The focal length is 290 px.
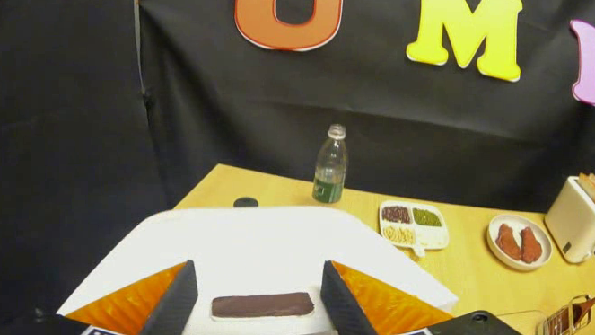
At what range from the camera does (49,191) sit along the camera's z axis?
55.8 centimetres

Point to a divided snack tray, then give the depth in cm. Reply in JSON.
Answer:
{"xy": [413, 226], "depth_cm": 54.9}

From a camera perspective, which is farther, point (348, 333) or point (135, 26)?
point (135, 26)

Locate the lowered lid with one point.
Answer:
[275, 244]

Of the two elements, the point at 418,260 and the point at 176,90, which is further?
the point at 176,90

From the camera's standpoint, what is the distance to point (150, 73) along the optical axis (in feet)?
2.278

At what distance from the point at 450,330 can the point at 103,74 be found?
0.835 metres

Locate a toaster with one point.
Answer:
[581,217]

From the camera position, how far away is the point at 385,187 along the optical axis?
80.1cm

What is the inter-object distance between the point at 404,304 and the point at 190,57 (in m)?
0.753

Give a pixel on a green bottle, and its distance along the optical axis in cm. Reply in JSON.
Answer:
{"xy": [329, 163], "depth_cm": 56.1}

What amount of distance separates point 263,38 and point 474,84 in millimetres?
558

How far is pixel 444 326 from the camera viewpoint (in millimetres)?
74

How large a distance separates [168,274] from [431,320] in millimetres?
126

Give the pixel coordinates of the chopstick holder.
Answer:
(559, 326)

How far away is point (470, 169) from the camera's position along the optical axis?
0.738 meters

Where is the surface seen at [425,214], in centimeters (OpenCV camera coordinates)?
(28.7, 12.1, 58.9)

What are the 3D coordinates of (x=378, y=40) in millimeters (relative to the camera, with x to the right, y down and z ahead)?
(198, -334, 599)

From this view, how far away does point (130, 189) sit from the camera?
2.572 ft

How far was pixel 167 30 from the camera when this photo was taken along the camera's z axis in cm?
62.4

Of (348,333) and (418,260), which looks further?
(418,260)

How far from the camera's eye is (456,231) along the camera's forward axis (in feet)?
1.828
